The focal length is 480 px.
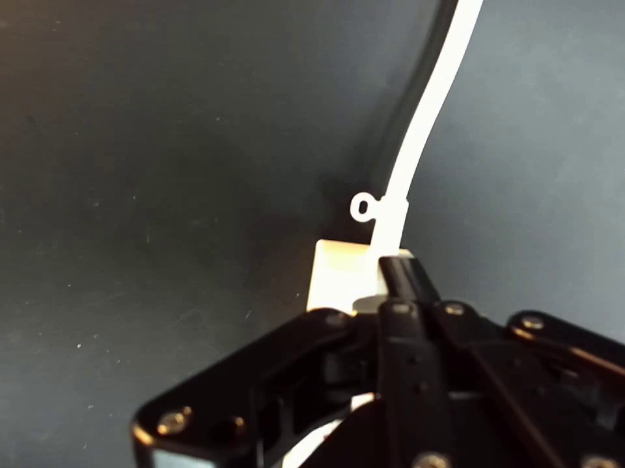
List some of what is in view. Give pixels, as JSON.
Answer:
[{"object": "strip", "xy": [338, 276]}]

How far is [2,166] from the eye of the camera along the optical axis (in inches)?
8.80

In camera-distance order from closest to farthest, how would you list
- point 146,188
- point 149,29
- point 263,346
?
point 263,346 < point 149,29 < point 146,188

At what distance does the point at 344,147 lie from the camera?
0.741 feet

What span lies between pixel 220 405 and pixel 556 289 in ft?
0.731

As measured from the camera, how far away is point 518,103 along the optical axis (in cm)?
22.2

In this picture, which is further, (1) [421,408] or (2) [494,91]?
(2) [494,91]

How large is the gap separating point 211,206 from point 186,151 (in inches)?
1.13

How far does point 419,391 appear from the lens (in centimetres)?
8.7

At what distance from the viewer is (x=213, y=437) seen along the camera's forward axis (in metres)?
0.086

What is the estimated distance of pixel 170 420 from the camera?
0.085 m

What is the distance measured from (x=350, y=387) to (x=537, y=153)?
0.541 feet

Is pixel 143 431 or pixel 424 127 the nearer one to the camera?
pixel 143 431

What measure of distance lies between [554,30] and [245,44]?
0.137 metres

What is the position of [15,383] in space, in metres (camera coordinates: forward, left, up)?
(0.263, 0.163, -0.082)

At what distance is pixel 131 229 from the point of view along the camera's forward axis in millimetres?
236

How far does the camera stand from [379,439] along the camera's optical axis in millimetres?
84

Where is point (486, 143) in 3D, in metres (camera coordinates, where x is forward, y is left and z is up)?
(0.227, -0.083, 0.043)
